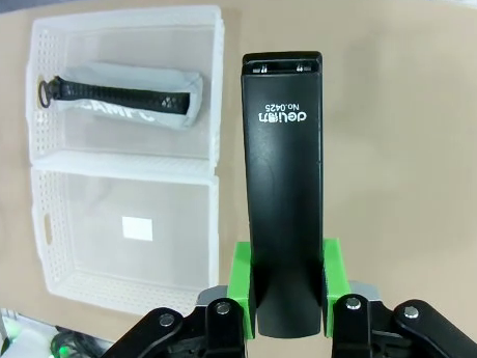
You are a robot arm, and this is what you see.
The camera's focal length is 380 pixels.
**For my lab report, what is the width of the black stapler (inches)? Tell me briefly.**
To grasp the black stapler, the gripper must open about 1.0 inches.

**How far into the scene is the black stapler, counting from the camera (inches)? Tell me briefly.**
From where the picture was taken, the black stapler is about 4.8 inches away.

